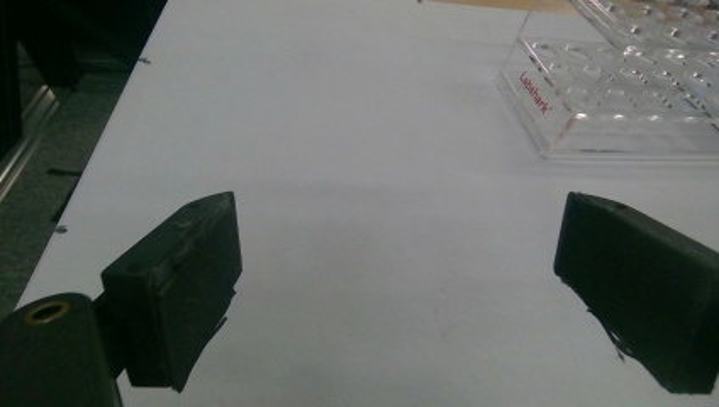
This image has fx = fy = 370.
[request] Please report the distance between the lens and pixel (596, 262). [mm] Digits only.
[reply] 86
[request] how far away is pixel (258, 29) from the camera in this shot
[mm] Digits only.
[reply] 265
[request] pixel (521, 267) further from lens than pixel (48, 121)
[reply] no
